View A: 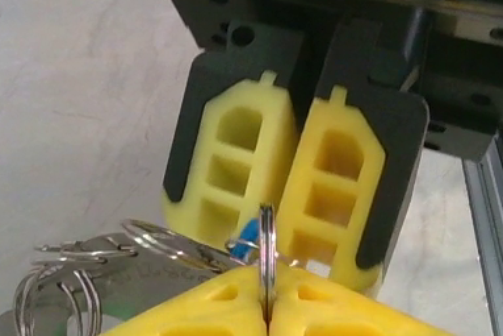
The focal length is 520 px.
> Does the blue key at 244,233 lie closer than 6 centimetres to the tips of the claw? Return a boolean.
true
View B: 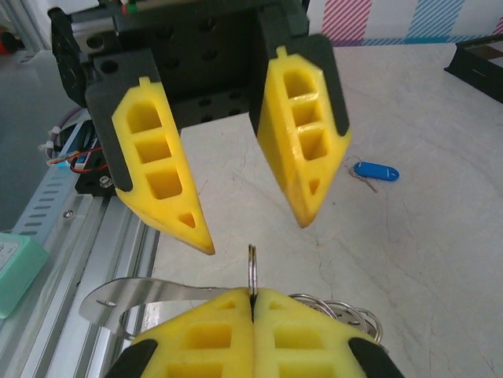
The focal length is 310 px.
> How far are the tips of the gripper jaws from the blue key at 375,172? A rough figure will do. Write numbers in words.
twenty-nine centimetres
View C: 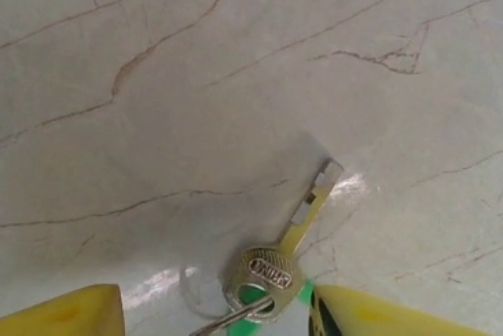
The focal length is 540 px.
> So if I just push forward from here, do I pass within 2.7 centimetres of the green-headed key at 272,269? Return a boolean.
true
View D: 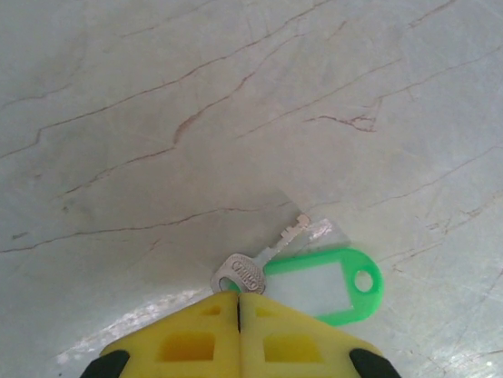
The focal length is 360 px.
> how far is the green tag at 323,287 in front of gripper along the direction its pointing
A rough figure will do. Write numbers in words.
two centimetres
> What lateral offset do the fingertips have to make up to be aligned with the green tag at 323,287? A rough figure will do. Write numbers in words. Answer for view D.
three centimetres to the right
